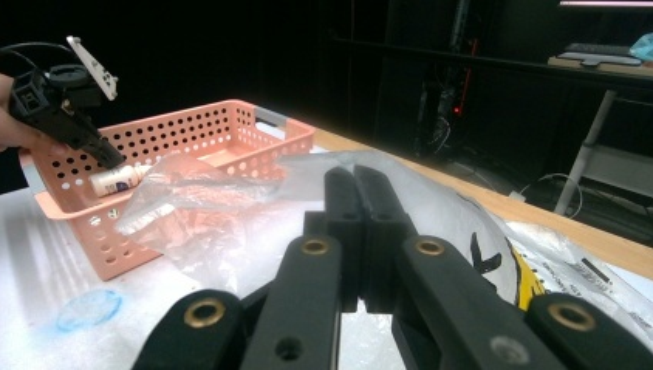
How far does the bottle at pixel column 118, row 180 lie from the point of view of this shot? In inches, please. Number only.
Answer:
17.8
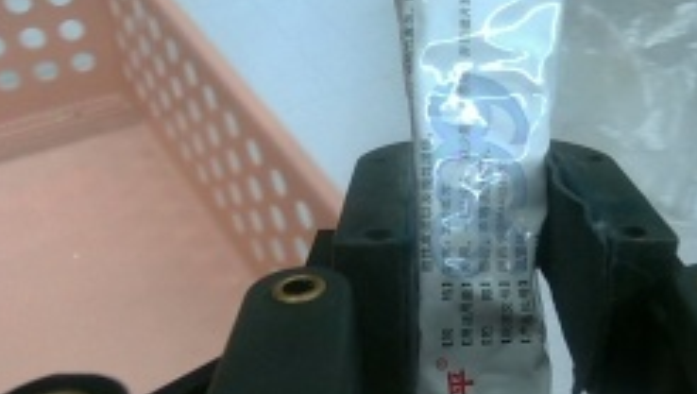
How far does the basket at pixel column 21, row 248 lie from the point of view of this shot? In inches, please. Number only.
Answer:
10.0
